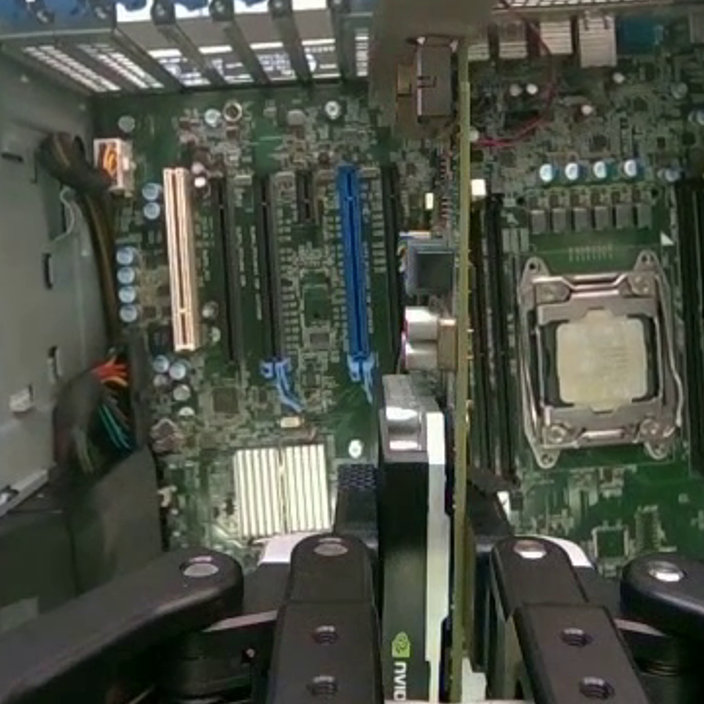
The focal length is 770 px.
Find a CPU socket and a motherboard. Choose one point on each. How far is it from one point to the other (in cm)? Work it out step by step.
CPU socket: pixel (601, 381), depth ~ 37.0 cm
Motherboard: pixel (285, 229), depth ~ 37.4 cm
Offset in the image plane ~ 17.0 cm
Depth offset = 37.4 - 37.0 = 0.4 cm
Distance = sqrt(offset in the image plane**2 + depth offset**2) = sqrt(17.0**2 + 0.4**2) = 17.0 cm
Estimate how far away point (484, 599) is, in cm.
10.6
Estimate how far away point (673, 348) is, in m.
0.375
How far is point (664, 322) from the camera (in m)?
0.374
